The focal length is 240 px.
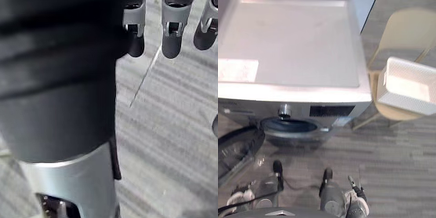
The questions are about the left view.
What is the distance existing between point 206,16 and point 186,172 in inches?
20.52

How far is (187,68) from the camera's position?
0.586 metres

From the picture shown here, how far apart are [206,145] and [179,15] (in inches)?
19.21

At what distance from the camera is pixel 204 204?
55.8cm

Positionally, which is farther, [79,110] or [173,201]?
[173,201]

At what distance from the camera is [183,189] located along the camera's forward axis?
0.587m

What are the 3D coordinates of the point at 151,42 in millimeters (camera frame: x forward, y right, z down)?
(636, 116, -180)

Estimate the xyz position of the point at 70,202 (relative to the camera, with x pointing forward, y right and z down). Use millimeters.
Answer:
(67, -11, 26)

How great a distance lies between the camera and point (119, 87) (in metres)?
0.684

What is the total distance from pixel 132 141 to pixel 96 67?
0.617m

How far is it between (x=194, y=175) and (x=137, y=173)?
0.513ft

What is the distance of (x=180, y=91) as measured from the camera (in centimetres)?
59.3

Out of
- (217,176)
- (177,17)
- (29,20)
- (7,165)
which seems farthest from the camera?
(7,165)

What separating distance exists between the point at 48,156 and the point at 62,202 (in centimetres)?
1.5

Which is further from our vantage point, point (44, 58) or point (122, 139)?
point (122, 139)

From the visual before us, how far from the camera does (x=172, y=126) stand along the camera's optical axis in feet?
1.977

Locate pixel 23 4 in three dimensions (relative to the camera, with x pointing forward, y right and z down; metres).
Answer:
(0.047, -0.016, -0.020)

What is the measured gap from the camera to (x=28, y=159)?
0.061 metres

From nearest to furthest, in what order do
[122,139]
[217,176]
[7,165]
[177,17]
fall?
[177,17]
[217,176]
[122,139]
[7,165]

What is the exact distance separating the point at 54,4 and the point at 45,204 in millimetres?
52

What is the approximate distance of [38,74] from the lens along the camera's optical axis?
0.052 meters

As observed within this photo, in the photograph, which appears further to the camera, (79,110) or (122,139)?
(122,139)

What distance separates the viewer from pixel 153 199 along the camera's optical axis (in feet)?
2.059
